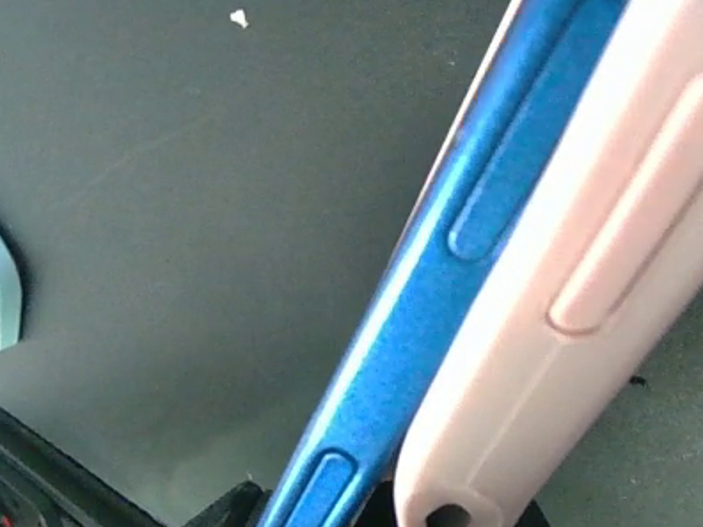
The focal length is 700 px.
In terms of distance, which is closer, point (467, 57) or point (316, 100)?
point (467, 57)

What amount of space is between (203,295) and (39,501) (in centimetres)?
28.8

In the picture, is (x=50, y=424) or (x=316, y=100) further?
(x=50, y=424)

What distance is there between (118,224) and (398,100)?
14.8 centimetres

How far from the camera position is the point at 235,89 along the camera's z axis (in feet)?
0.625

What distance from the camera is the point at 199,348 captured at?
254mm

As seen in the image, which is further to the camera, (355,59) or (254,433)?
(254,433)

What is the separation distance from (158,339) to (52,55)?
0.354 feet

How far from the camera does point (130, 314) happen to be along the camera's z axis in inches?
11.12

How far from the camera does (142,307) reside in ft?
0.897

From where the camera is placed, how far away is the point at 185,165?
0.219 m

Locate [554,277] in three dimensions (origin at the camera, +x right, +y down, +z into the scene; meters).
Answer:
(0.015, 0.001, 0.048)

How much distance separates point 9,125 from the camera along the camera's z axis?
11.84 inches

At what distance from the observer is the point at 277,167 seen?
0.621 feet

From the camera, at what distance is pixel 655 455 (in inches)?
5.34

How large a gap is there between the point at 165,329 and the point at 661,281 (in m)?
0.238

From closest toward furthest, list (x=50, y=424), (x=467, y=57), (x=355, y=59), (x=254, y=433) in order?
(x=467, y=57), (x=355, y=59), (x=254, y=433), (x=50, y=424)

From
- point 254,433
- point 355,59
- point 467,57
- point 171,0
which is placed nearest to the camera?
point 467,57

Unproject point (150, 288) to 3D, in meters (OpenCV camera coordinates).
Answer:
(-0.073, 0.009, 0.264)

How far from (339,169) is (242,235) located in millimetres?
51

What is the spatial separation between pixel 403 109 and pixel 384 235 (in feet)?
0.105

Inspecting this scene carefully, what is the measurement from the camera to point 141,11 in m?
0.209

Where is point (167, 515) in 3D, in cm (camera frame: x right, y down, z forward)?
(-8.5, 11.7, 33.1)
